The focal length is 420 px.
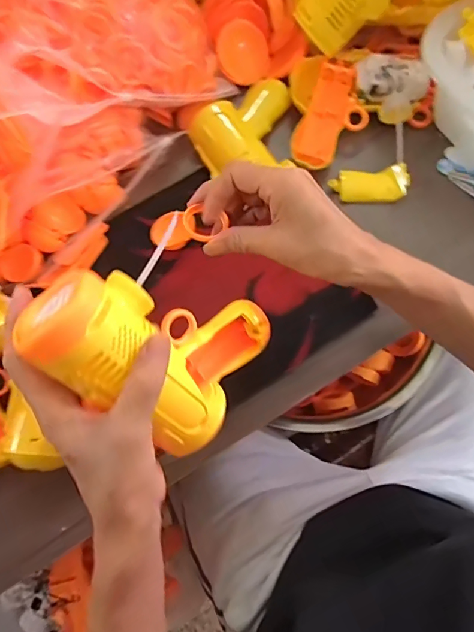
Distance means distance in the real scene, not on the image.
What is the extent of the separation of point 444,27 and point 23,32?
0.37m

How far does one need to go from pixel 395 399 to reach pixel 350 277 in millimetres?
338

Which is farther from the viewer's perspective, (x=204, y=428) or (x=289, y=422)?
(x=289, y=422)

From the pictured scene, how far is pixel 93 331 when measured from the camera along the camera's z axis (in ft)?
0.73

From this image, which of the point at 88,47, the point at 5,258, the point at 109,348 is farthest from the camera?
the point at 5,258

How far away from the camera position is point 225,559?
467 millimetres

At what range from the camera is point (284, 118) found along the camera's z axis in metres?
0.46

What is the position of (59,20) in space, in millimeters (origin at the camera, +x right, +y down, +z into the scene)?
(-155, -257, 367)

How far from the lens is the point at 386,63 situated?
438 millimetres

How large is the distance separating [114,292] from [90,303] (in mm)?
18

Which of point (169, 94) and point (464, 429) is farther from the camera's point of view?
point (464, 429)

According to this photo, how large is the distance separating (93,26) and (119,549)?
0.42 meters

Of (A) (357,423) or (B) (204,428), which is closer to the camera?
(B) (204,428)

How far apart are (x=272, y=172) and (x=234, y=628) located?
1.457ft

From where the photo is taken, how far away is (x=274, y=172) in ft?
0.93

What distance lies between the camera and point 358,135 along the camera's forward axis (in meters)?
0.45

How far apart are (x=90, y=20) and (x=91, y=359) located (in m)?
0.33

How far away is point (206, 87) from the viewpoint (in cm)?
44.9

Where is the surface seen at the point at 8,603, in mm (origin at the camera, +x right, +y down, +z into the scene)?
(-303, 382, 557)

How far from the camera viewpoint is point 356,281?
0.29 meters

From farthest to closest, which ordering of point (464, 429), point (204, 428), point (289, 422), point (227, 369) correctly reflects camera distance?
point (289, 422), point (464, 429), point (227, 369), point (204, 428)

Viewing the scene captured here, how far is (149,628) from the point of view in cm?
27.6

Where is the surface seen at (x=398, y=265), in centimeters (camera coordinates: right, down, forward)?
(11.1, -3.5, 29.1)
